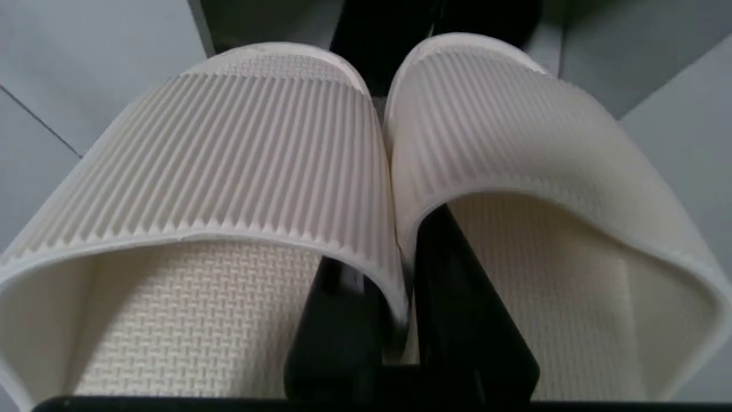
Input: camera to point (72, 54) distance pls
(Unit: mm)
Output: 414 mm
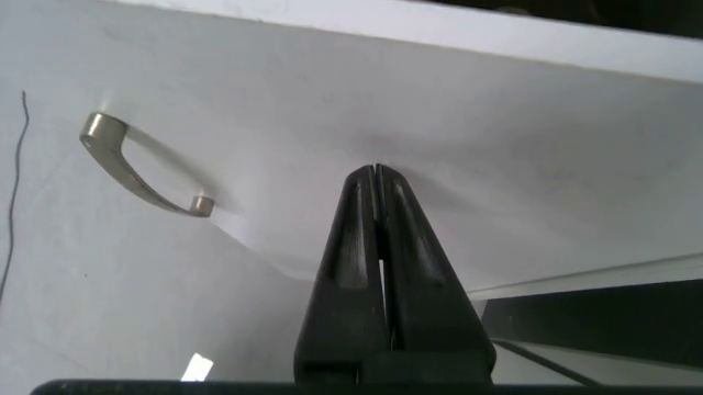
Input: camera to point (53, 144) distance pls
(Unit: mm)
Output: 984 mm
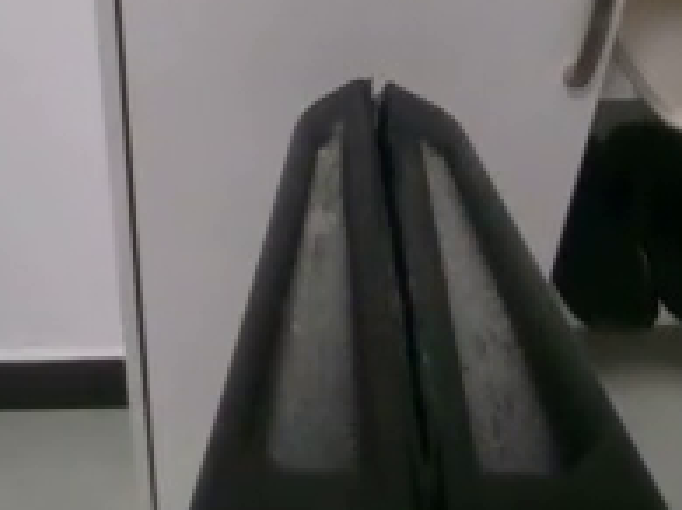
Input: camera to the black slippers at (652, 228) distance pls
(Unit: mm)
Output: 899 mm
